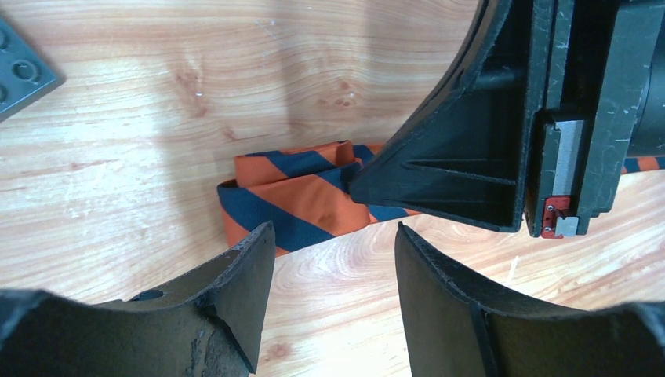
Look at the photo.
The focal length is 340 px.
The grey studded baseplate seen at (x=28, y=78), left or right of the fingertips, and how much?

13.3 centimetres to the left

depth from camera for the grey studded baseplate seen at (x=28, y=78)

roughly 14.6 centimetres

